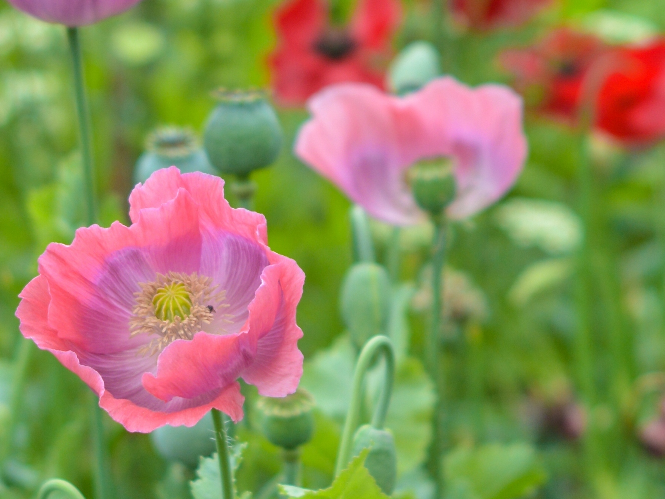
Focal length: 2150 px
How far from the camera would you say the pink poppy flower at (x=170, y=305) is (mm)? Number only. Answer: 681
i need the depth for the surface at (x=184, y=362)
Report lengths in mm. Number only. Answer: 649
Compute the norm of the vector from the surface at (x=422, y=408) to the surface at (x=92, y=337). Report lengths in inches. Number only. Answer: 9
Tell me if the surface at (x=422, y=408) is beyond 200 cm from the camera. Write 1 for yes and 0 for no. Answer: 0
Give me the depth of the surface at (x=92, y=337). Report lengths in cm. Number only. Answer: 69
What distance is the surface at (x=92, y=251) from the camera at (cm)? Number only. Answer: 68
